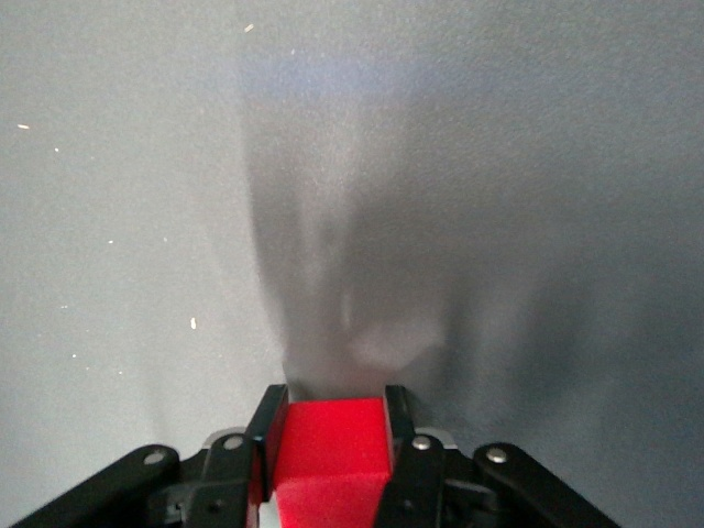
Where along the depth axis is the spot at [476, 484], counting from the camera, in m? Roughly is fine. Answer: 0.11
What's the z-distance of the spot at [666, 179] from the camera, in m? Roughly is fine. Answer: 0.11
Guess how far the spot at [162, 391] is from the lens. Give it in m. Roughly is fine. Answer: 0.18
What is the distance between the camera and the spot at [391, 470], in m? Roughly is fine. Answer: 0.12
